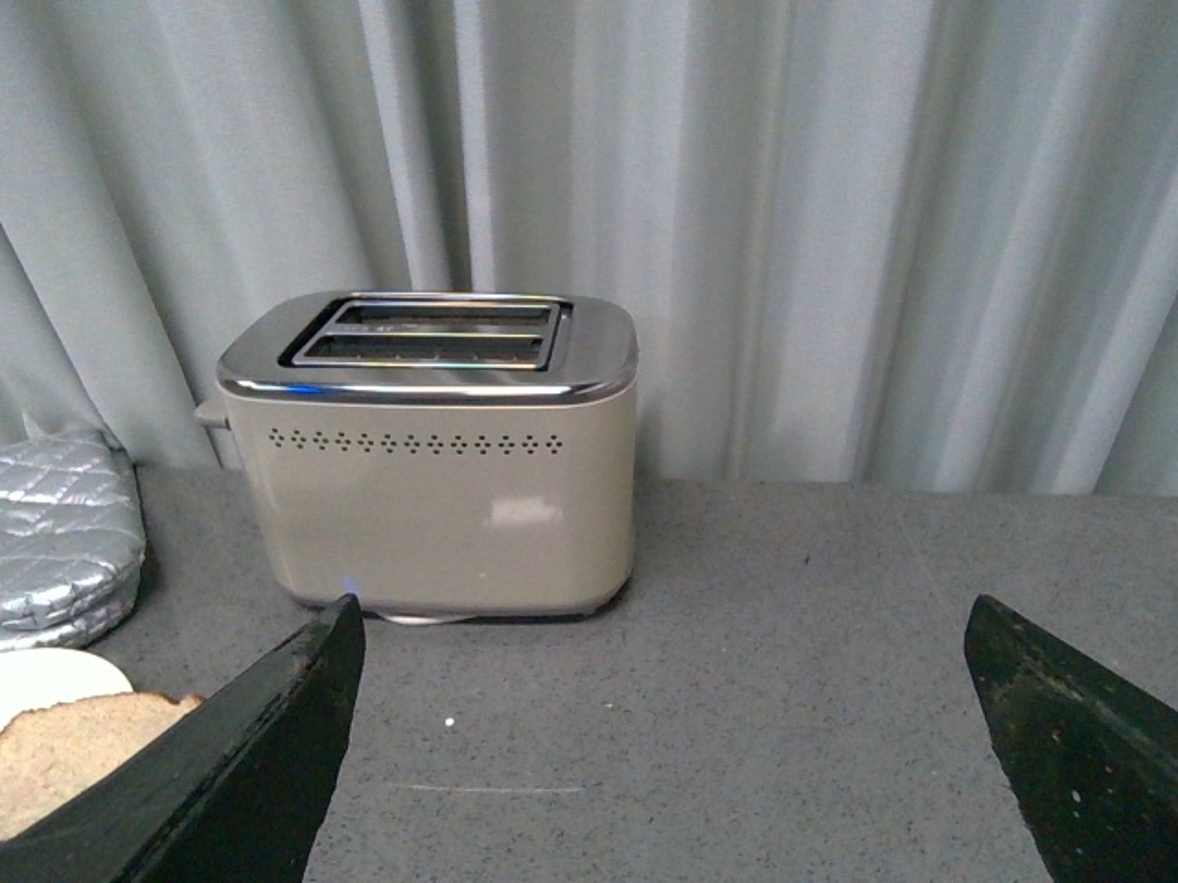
narrower than 100 mm, the toaster at (435, 442)? True or false?
false
distance from camera to the plate at (39, 679) (millimetres)?
It's roughly 447 mm from the lens.
How far off is the toaster at (435, 442) from whoever took this picture (millimetres)?
416 mm, roughly.
How far are the plate at (39, 679) and the toaster at (435, 442) from each other (millimetres)?
About 292 mm apart.
